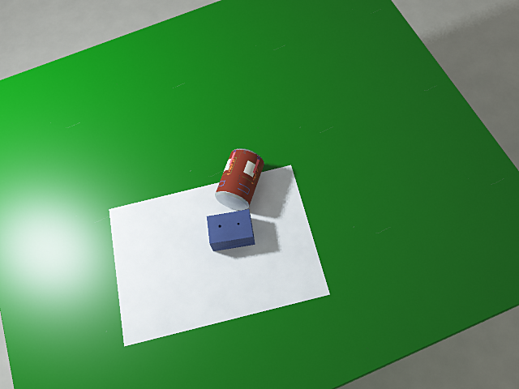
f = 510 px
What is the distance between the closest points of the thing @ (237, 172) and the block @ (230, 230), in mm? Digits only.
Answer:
10
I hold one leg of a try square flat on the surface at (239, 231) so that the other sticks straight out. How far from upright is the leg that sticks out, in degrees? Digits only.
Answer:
0
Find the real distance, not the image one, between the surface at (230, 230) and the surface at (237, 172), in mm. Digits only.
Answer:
118
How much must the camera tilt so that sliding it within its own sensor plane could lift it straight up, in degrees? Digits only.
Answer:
64
